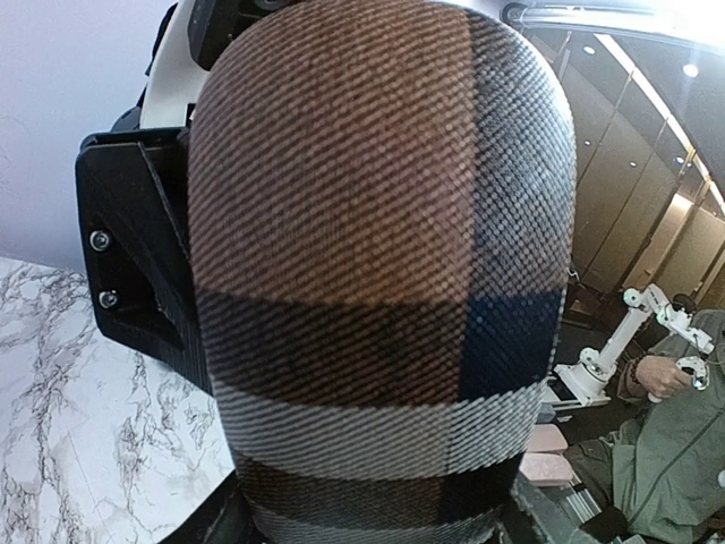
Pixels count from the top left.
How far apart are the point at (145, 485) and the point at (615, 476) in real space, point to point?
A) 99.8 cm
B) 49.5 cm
A) 99.8 cm

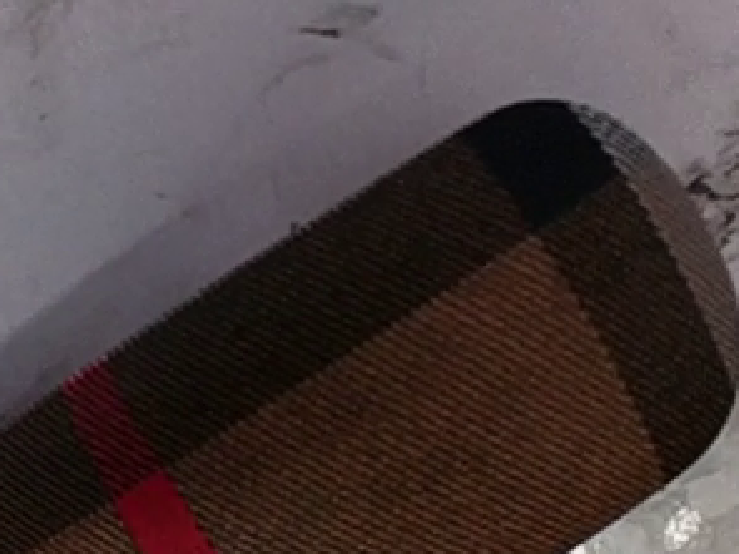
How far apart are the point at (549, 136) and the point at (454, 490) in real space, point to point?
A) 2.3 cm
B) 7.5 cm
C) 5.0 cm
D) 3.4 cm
C) 5.0 cm

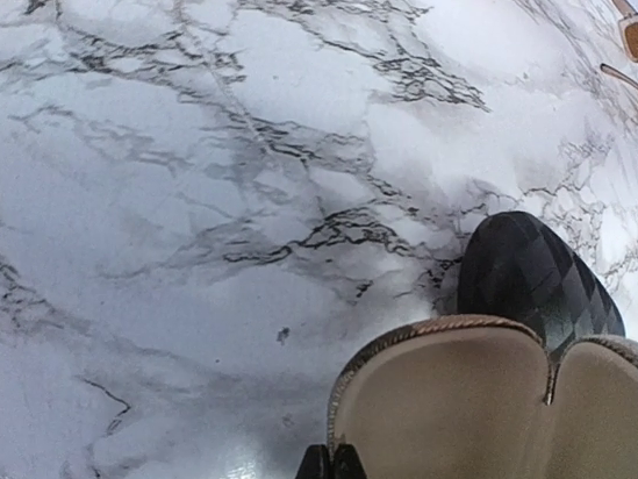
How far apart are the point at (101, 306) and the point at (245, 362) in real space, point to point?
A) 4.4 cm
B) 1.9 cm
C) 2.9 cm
A) 4.4 cm

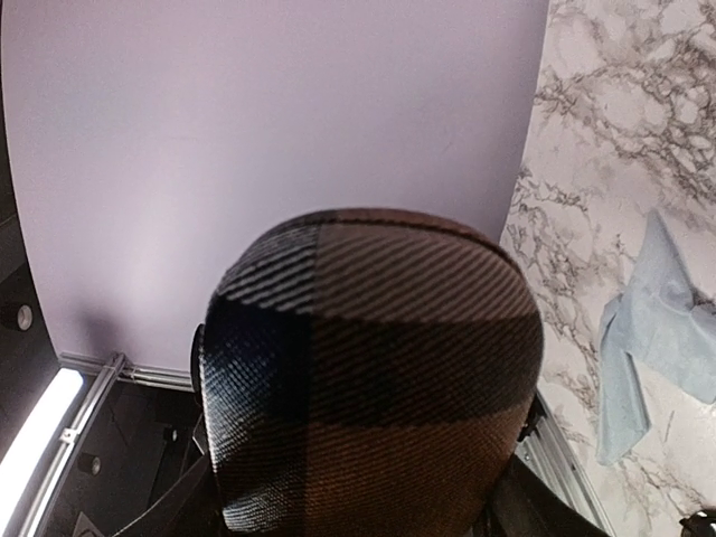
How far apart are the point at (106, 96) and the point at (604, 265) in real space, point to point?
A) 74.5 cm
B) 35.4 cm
A) 74.5 cm

